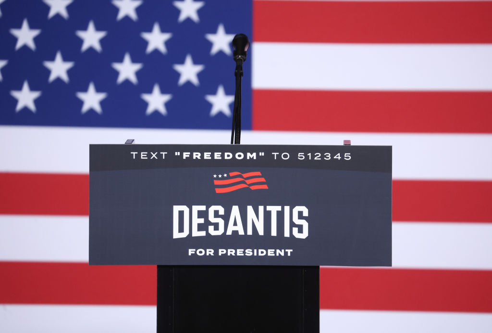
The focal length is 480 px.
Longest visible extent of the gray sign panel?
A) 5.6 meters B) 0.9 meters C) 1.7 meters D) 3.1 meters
B
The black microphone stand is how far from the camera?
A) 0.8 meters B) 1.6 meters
B
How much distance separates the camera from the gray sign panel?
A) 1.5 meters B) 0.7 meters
A
